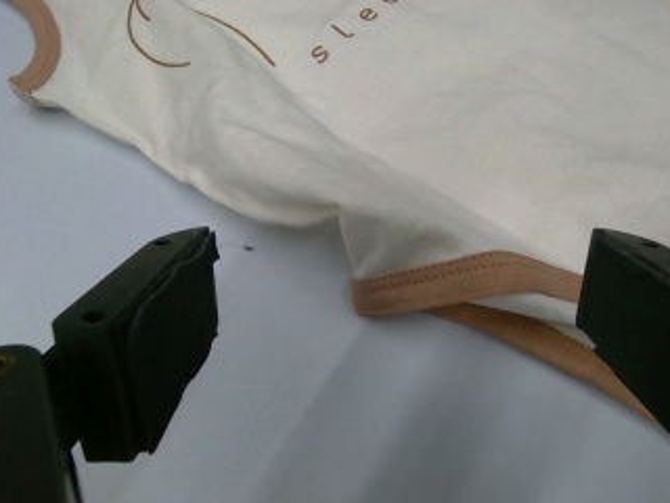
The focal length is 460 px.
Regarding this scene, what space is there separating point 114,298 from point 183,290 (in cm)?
1.5

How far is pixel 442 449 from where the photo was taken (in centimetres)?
12.4

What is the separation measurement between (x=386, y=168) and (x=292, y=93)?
55mm

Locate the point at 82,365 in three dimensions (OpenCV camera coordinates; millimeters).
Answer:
(-36, 16, 68)

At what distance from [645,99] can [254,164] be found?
0.147 m

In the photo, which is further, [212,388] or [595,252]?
[212,388]

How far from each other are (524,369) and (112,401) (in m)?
0.108

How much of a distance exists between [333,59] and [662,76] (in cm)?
13.0

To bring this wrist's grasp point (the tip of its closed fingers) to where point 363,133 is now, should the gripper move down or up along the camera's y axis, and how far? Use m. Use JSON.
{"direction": "up", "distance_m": 0.047}

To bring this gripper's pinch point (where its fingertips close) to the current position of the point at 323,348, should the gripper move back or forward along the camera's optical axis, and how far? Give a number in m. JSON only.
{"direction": "forward", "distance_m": 0.030}

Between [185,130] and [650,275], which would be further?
[185,130]

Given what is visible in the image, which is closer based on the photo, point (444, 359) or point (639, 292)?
point (639, 292)

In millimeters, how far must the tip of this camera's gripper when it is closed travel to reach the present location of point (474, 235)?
30

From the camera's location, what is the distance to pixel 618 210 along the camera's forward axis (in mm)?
146

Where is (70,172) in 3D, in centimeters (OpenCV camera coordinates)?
(-10.2, -3.0, 18.3)

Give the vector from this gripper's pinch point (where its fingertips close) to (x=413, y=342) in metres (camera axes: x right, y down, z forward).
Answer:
(0.006, 0.026, 0.027)

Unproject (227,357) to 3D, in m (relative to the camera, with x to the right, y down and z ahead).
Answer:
(-0.033, 0.033, 0.143)

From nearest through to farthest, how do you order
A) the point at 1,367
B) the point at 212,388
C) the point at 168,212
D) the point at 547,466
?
the point at 1,367, the point at 547,466, the point at 212,388, the point at 168,212

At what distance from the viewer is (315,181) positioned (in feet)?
0.444

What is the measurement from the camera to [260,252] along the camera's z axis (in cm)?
15.7

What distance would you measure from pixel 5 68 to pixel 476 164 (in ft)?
0.694

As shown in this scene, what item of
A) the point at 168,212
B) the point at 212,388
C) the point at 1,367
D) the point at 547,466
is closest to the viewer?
the point at 1,367

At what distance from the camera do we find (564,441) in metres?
0.121

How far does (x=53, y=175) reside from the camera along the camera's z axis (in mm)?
184

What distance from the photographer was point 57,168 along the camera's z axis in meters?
0.185

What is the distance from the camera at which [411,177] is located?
0.159 metres

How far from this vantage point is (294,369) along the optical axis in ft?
0.454
